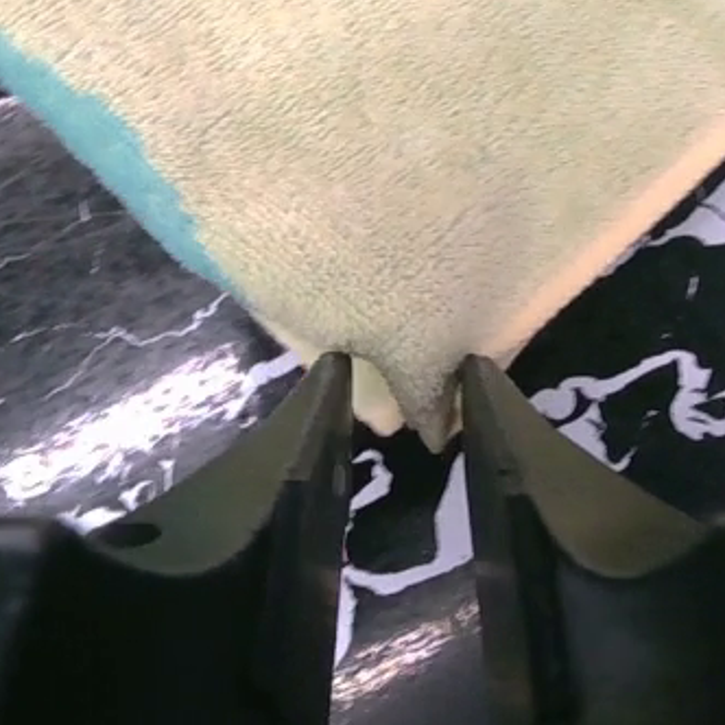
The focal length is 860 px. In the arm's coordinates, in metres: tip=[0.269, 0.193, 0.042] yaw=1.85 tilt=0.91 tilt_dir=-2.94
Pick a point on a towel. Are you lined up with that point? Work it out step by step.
Towel: pixel (389, 25)
Going straight down, the gripper lands at: (401, 372)
Gap right in the picture: about -0.002 m
Gap up in the picture: about 0.064 m
Picture right, in the arm's axes = (cos(yaw), sin(yaw)) = (cos(1.85), sin(1.85)) = (-0.276, 0.961)
Picture up, in the arm's axes = (-sin(yaw), cos(yaw)) = (-0.961, -0.276)
Move = gap right * picture right + gap up * picture up = -0.002 * (-0.276, 0.961) + 0.064 * (-0.961, -0.276) = (-0.061, -0.020) m
New position = tip + move = (0.269, 0.193) + (-0.061, -0.020) = (0.208, 0.173) m
Length of the move = sqrt((-0.061)^2 + (-0.020)^2) = 0.064 m
Lined up (within 0.02 m)? 0.064 >= 0.02, so no
